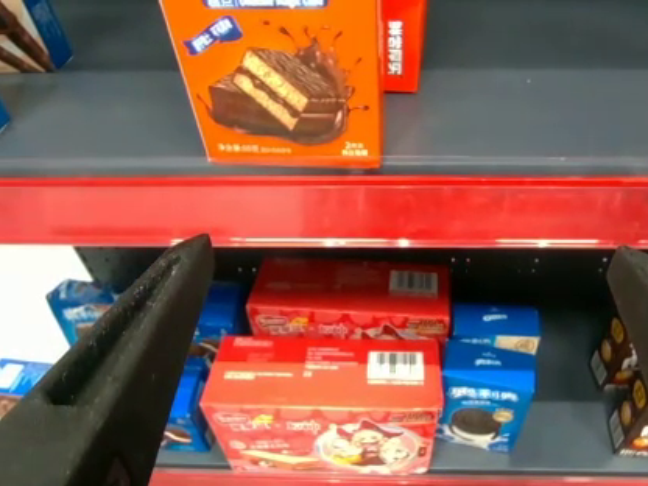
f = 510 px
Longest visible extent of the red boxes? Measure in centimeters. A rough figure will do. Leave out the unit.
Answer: 24
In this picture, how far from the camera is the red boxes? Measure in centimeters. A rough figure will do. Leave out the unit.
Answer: 50
